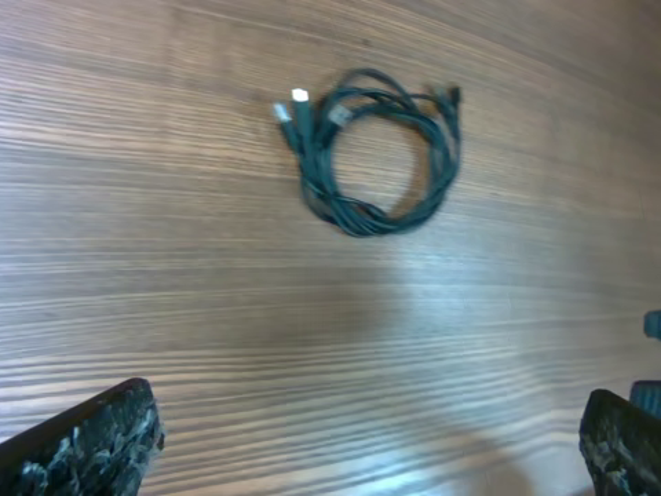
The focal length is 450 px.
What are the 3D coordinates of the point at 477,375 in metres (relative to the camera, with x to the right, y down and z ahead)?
(0.140, 0.122, 0.414)

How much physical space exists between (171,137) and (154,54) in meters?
0.052

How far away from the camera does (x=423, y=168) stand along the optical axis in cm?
38.3

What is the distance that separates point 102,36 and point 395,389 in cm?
32.7

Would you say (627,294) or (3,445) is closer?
(3,445)

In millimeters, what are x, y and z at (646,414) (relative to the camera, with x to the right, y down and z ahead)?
(56, 30, 73)

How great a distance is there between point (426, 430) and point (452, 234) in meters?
0.177

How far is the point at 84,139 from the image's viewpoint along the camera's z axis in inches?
10.98

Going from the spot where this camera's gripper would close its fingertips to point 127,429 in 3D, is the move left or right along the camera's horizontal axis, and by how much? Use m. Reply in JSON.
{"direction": "left", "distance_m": 0.047}

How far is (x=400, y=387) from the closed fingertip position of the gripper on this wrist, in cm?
30.0

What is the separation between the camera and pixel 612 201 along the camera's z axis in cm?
50.2

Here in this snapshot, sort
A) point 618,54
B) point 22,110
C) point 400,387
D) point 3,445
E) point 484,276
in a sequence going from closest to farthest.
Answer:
1. point 3,445
2. point 22,110
3. point 400,387
4. point 484,276
5. point 618,54

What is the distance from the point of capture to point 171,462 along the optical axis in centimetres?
30.3

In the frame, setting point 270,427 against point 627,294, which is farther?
point 627,294

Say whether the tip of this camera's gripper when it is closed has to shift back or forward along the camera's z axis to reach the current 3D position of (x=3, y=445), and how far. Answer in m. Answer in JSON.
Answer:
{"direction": "back", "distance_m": 0.026}

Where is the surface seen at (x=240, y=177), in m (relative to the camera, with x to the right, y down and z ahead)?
(-0.062, -0.049, 0.318)

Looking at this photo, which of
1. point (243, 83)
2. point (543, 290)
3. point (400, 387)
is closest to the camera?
point (243, 83)

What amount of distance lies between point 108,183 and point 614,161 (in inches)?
20.76

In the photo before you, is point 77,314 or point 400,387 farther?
point 400,387

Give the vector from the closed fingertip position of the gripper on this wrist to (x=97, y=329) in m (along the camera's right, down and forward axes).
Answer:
(-0.149, 0.016, 0.189)

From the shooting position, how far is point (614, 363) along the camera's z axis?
510mm

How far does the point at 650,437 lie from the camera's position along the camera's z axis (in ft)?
0.223

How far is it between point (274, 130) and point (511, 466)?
15.60 inches

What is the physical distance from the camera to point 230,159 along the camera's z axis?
315mm

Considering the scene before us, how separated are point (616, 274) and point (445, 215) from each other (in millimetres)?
274

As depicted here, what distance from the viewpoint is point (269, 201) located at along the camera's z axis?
1.072 ft

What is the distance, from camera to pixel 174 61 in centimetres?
29.9
